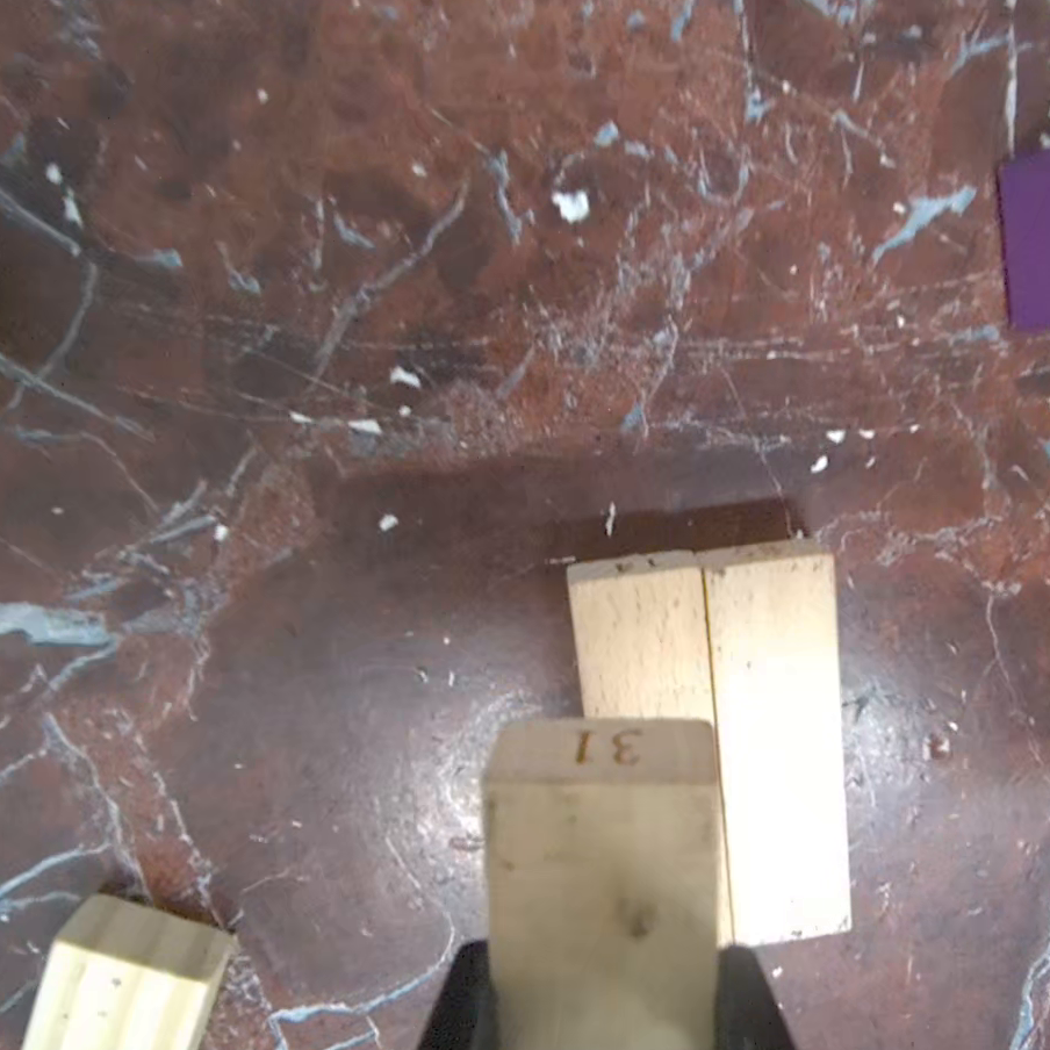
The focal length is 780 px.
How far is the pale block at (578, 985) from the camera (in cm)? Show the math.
Physical size ≈ 2.4 cm
Edges: (493, 985), (714, 985)
Apparent size = 714 - 493 = 221 px
Distance from the camera = focal length × physical size / apparent size = 780 × 2.4 / 221 = 8.5 cm
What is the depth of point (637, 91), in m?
0.139
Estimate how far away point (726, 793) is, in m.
0.152
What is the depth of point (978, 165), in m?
0.148
